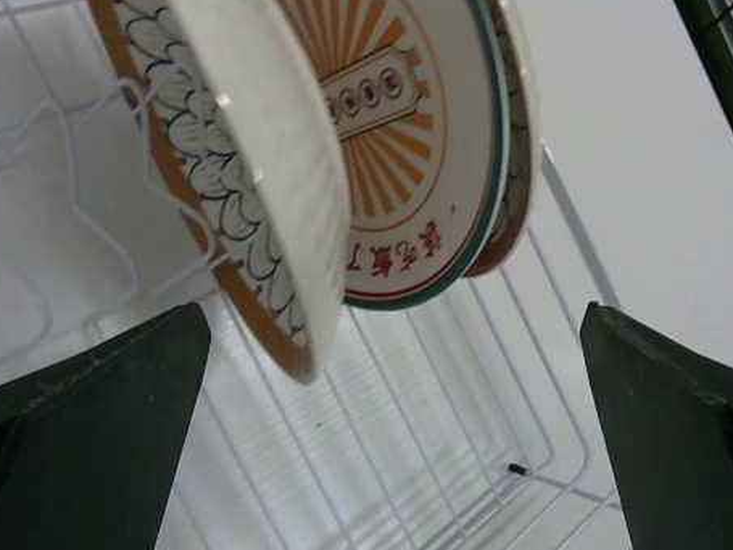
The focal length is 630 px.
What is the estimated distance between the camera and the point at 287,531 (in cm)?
34.9

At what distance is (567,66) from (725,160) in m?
0.200

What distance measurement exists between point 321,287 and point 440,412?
0.233m

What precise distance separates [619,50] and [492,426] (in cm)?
34.3

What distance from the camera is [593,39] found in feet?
1.678

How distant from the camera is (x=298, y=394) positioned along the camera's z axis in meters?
0.362

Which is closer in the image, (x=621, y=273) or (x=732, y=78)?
(x=621, y=273)

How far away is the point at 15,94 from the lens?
32.5cm

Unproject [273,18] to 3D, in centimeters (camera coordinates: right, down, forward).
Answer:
(-2.8, -7.7, 18.8)

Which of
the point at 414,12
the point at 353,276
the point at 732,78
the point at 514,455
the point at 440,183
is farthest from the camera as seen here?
the point at 732,78

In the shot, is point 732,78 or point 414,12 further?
point 732,78

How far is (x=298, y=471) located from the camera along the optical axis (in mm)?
356

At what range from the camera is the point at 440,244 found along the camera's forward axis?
25.3 cm

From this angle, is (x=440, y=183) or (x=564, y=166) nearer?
(x=440, y=183)

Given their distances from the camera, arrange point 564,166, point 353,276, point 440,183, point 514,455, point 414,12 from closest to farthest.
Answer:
point 414,12, point 440,183, point 353,276, point 514,455, point 564,166

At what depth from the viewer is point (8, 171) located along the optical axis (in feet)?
1.044

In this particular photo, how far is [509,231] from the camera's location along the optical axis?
24.0 centimetres

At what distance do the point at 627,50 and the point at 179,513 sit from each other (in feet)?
1.617

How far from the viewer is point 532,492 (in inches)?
16.38

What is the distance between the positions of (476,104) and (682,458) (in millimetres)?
150

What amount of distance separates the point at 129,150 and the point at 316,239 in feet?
0.670

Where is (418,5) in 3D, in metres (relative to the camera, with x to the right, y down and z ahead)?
(0.018, -0.095, 0.218)

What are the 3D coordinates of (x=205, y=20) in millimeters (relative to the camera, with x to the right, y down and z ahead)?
(-39, -62, 155)
